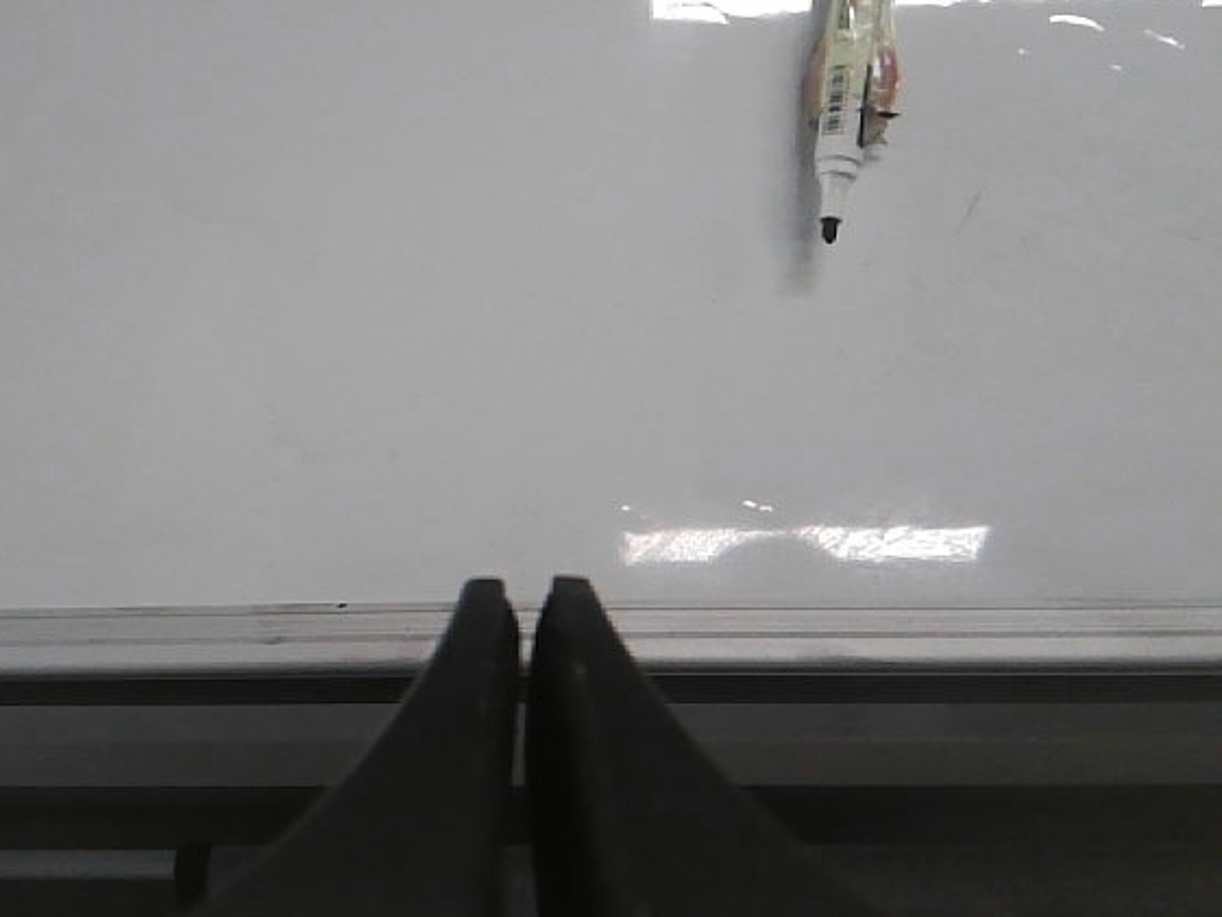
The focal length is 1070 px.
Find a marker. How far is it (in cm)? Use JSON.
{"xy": [852, 90], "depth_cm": 33.9}
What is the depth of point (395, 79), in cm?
36.9
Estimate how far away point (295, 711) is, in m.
0.328
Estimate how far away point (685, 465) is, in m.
0.334
